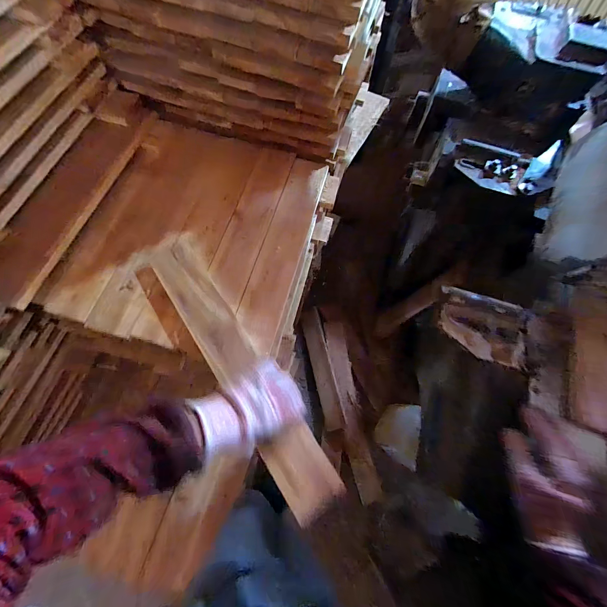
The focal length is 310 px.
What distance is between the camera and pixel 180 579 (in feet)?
2.336

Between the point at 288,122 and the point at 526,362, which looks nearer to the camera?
the point at 526,362

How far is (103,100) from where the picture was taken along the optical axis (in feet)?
2.133

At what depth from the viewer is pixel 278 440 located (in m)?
0.465

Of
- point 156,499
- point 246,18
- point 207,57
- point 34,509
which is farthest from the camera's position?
point 156,499

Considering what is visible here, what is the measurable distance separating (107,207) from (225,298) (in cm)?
31.6

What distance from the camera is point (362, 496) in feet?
3.830

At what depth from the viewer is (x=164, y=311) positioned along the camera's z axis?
55.1 centimetres

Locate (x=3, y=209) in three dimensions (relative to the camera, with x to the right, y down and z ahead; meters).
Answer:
(-0.516, -0.161, 0.527)

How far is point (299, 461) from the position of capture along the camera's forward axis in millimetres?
456

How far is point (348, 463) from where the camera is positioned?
47.16 inches

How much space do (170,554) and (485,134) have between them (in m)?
1.283

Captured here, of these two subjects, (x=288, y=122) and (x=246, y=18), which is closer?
(x=246, y=18)

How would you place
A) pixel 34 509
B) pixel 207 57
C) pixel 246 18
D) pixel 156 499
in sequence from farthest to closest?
pixel 156 499, pixel 207 57, pixel 246 18, pixel 34 509

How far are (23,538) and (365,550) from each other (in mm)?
1204

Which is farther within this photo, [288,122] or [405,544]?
[405,544]

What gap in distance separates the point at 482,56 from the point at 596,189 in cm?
45.1

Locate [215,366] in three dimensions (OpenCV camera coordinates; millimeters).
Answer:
(-142, 102, 499)

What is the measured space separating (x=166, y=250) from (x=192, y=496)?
63.5 cm

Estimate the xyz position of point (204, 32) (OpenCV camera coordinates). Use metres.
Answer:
(-0.176, -0.481, 0.544)

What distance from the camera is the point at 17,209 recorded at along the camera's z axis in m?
0.545

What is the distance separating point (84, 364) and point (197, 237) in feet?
1.630

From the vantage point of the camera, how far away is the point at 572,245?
0.514m
